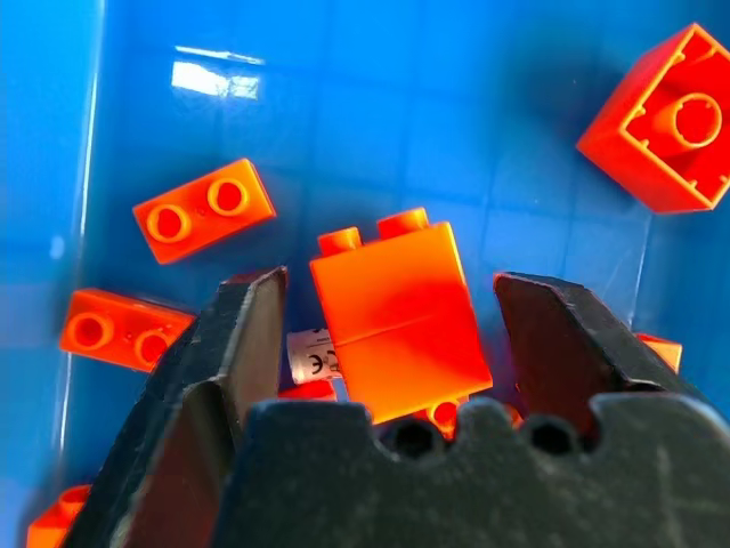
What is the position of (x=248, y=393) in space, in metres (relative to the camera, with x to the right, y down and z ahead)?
(-0.018, 0.020, 0.075)

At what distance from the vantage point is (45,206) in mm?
104

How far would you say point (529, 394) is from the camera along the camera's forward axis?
0.104 m

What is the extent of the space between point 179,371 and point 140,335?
0.044 metres

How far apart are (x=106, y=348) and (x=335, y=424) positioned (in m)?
0.071

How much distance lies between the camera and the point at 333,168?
0.121 meters

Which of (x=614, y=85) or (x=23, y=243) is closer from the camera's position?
(x=23, y=243)

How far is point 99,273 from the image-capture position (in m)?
0.113

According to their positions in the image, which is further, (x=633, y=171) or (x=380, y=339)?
(x=633, y=171)

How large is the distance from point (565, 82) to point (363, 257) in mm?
84

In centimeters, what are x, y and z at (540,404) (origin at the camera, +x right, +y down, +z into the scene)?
(4.0, 2.9, 9.8)

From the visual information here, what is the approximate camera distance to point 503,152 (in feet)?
0.418

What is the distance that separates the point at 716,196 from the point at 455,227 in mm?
64

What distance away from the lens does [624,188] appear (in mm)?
132

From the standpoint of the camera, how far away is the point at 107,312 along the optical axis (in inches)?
4.04

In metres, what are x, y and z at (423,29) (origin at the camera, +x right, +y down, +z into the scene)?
(0.018, -0.068, 0.123)

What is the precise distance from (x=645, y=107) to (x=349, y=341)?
0.099 metres

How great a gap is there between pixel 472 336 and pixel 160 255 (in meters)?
0.072

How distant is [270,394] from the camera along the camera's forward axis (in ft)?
0.335

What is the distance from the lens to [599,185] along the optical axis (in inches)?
5.20

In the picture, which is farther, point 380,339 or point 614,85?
point 614,85
